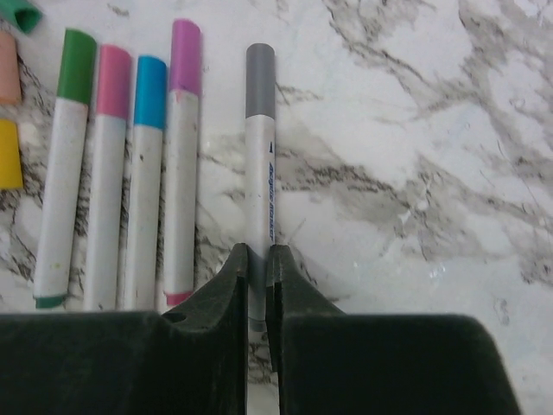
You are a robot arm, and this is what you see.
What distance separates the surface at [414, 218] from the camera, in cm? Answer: 15.2 centimeters
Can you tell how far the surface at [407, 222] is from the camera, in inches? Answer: 6.0 inches
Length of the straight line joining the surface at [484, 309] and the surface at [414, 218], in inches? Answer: 2.1 inches
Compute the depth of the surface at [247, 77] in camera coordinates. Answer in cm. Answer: 14.7 centimeters
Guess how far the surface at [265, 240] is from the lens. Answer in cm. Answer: 14.1 centimeters
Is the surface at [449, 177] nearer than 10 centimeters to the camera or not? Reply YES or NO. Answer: NO
